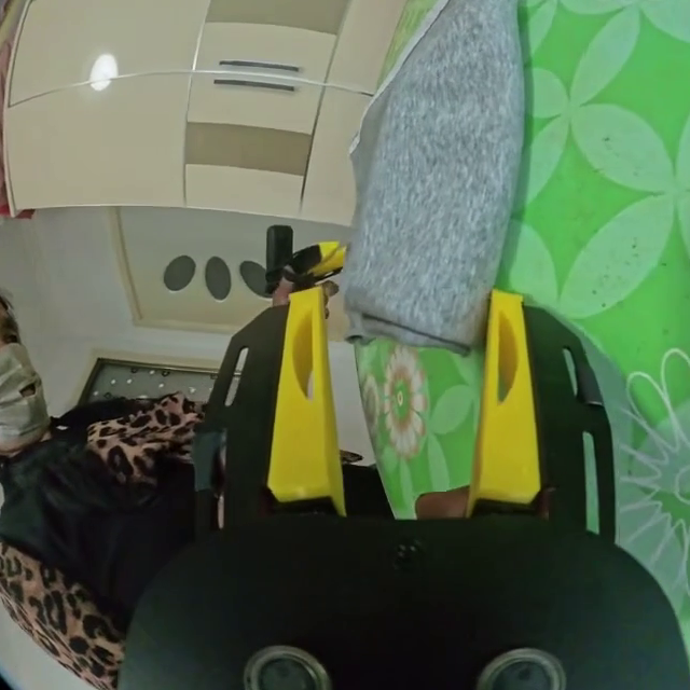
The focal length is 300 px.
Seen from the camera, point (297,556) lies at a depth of 5 centimeters.
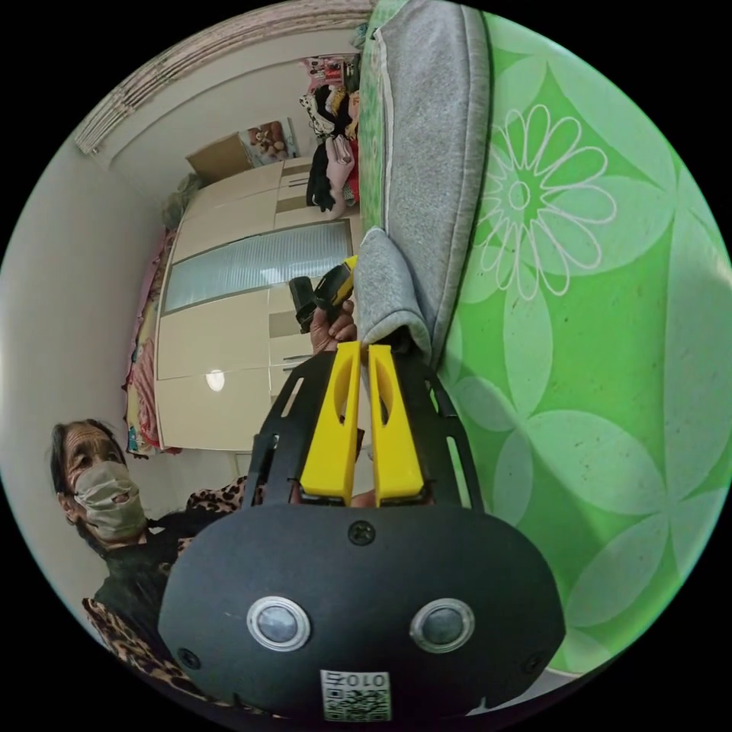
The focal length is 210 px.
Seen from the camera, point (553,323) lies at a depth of 6 centimeters.
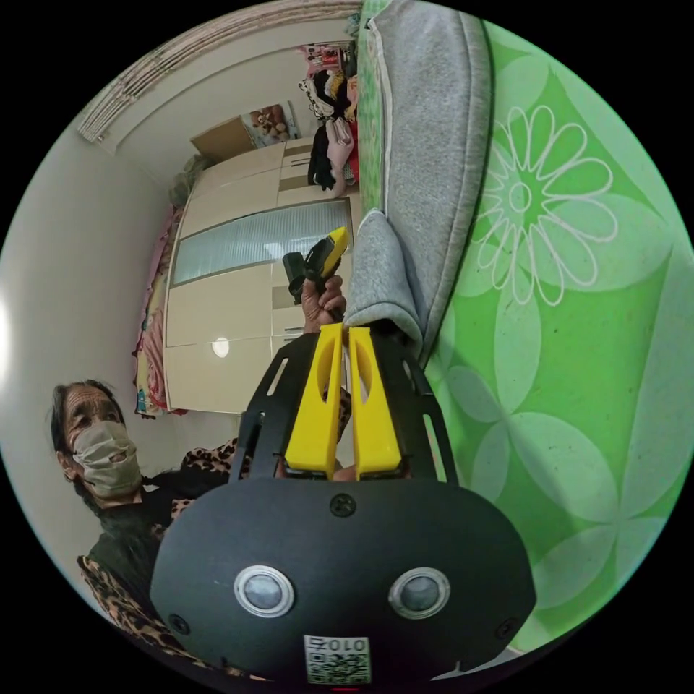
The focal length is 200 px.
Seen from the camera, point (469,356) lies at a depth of 12 centimeters.
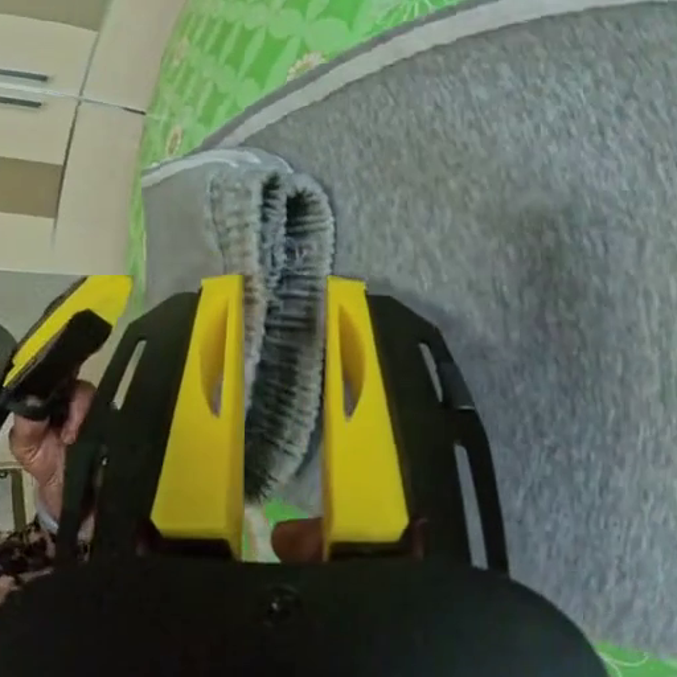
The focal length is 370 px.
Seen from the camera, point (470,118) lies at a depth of 14 centimeters.
